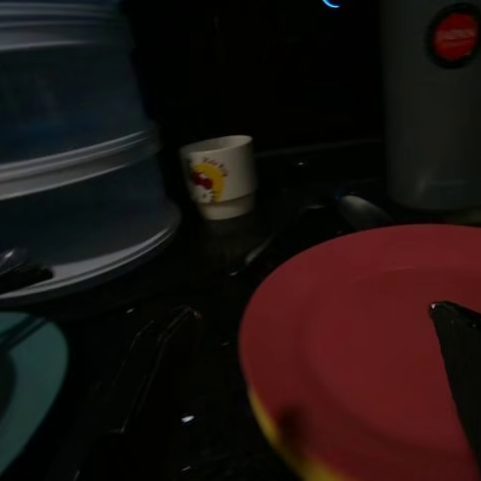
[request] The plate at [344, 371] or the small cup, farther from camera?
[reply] the small cup
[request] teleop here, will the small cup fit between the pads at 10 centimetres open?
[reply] yes
